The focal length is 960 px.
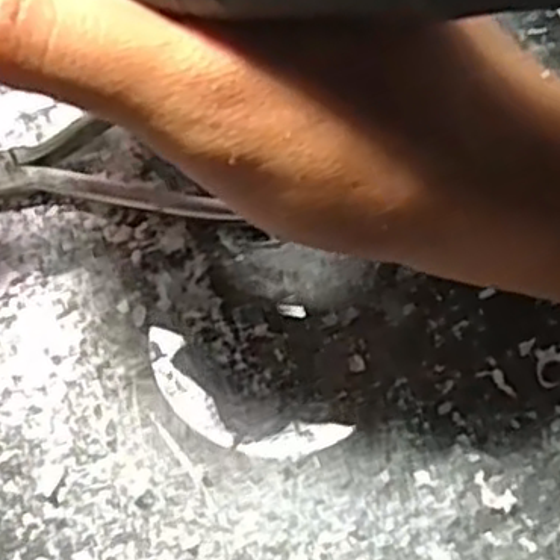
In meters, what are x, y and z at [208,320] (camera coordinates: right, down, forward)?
(-0.018, 0.010, 0.254)

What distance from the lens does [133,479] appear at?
24.2 centimetres

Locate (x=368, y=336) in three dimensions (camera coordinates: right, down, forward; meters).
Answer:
(0.023, 0.014, 0.247)

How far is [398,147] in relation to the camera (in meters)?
0.166

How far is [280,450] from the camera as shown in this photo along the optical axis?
0.240 m

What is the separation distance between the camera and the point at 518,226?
0.184m

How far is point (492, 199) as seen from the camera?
0.177 m

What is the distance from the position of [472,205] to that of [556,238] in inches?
0.85

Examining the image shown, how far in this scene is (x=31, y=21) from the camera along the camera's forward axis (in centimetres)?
14.6

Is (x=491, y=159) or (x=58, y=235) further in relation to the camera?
(x=58, y=235)

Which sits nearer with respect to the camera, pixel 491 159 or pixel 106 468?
pixel 491 159

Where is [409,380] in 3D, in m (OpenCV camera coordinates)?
(0.032, 0.024, 0.241)

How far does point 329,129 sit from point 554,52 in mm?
138

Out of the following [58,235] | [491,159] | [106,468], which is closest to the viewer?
[491,159]

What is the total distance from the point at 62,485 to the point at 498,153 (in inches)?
5.34

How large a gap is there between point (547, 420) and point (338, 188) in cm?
10.0

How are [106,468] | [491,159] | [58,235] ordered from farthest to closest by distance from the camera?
1. [58,235]
2. [106,468]
3. [491,159]

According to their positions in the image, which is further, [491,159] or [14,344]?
[14,344]

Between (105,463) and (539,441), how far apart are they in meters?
0.105

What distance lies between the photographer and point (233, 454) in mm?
241

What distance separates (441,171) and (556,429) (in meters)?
0.091

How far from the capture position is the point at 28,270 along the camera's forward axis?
0.265 m

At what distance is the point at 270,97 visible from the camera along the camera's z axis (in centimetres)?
15.7
